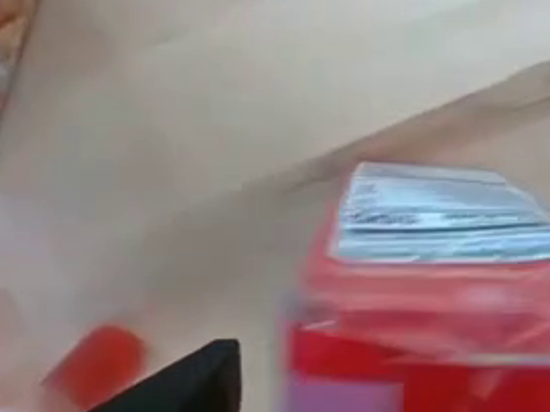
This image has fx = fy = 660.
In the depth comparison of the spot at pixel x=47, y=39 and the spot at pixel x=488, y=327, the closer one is the spot at pixel x=488, y=327.
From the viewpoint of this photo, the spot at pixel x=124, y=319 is 207 millimeters away.
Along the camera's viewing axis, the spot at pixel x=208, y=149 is 192 millimeters out.
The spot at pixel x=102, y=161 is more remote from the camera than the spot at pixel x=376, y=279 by 128 millimeters.
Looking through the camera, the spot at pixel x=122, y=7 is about 189 millimeters away.
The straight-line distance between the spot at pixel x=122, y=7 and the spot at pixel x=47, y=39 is 24 millimeters.
